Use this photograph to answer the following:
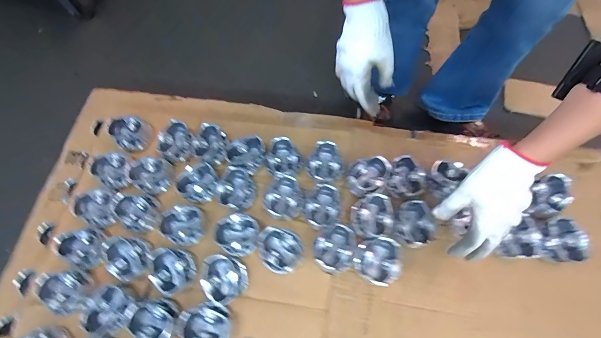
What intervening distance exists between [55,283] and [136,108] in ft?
1.286

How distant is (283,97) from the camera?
1884mm

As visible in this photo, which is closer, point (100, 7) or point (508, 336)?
point (508, 336)

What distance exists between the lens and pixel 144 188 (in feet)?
1.960

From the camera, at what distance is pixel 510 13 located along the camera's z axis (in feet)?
1.679

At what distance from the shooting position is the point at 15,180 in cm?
129.5

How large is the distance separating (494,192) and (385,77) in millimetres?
218

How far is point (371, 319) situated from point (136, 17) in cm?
144.9

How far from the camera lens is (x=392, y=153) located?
2.181 feet

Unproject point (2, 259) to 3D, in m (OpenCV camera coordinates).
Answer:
(-1.384, 0.419, 1.445)

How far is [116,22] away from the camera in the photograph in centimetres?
122.3

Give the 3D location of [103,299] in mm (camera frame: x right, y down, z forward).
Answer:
(-328, 217, 517)

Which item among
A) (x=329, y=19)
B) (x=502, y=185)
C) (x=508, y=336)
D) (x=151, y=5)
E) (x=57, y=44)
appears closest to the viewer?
(x=502, y=185)

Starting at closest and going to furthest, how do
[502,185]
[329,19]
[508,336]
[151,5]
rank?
[502,185], [508,336], [151,5], [329,19]

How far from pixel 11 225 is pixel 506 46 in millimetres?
1907

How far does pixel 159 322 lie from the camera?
19.61 inches

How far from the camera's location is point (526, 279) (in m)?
0.567

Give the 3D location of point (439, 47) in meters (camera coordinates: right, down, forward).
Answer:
(0.512, -0.446, 1.145)

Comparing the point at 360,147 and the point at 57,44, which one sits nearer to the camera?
the point at 360,147

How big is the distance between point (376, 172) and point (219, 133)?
320 mm

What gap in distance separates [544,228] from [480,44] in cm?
35.2

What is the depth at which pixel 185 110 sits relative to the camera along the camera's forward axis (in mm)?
746

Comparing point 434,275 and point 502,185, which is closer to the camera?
point 502,185
